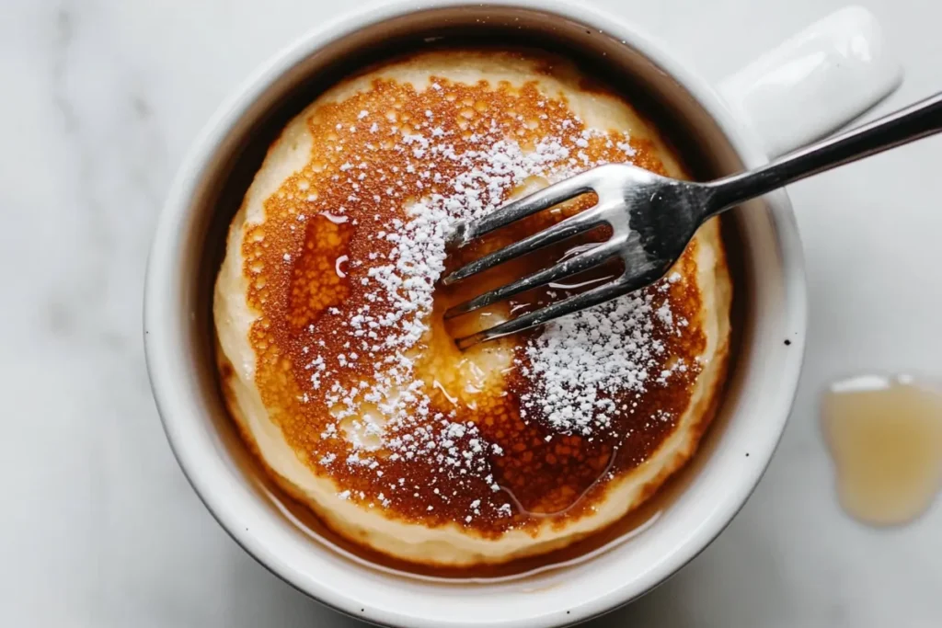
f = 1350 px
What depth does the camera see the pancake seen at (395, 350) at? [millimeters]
around 250 millimeters
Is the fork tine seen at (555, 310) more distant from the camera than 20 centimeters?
yes
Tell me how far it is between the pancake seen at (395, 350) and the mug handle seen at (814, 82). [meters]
around 0.089 meters
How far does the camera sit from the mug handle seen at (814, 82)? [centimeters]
around 23.6 centimeters
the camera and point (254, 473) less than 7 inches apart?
no
